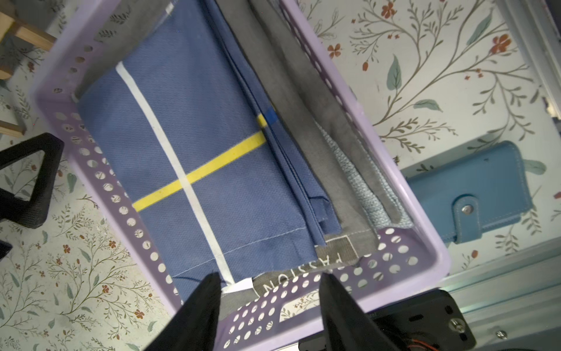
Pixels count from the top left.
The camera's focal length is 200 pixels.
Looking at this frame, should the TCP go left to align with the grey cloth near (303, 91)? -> nope
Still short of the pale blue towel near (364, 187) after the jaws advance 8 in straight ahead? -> nope
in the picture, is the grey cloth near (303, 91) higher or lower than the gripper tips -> higher
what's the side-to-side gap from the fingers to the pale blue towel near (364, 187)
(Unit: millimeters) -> right: 74 mm
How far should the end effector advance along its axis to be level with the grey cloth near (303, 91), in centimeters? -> roughly 9.9 cm
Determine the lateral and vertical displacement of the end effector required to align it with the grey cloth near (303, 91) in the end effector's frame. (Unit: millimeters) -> right: 21 mm, up: 73 mm
